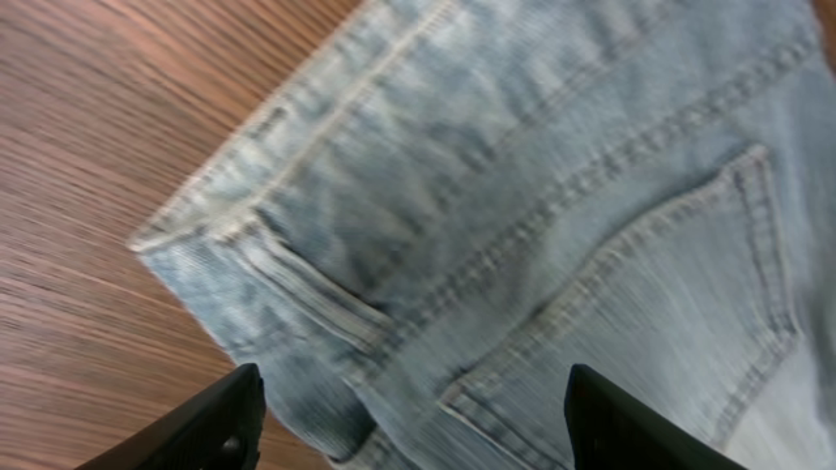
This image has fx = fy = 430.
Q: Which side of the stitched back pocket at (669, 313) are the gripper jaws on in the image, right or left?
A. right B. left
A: B.
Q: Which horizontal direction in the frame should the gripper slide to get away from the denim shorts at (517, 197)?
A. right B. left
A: B.
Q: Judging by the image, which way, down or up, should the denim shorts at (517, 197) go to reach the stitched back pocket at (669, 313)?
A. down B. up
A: A.
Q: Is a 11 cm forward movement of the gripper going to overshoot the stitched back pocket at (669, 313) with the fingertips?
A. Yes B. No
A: A.
